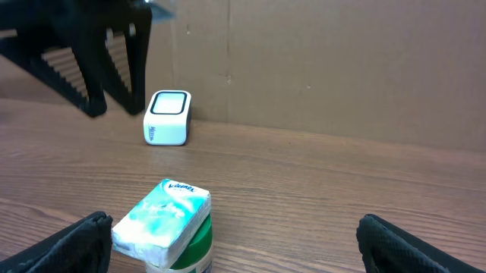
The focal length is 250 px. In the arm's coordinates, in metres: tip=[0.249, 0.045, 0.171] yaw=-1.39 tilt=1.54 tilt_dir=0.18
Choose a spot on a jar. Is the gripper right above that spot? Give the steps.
Jar: pixel (199, 246)
Spot straight below the gripper: below the picture
Error right in the picture ~ -0.032 m
Error up in the picture ~ 0.072 m
Picture right, in the arm's axes = (cos(yaw), sin(yaw)) = (cos(-1.39), sin(-1.39)) = (0.180, -0.984)
Picture up, in the arm's axes = (-sin(yaw), cos(yaw)) = (0.984, 0.180)
Move = error right * picture right + error up * picture up = -0.032 * (0.180, -0.984) + 0.072 * (0.984, 0.180) = (0.065, 0.044) m
Target = tip + move = (0.249, 0.045) + (0.065, 0.044) = (0.314, 0.089) m
Length of the move = sqrt(0.065**2 + 0.044**2) = 0.078 m
Lined up (within 0.02 m)? 0.078 >= 0.02, so no
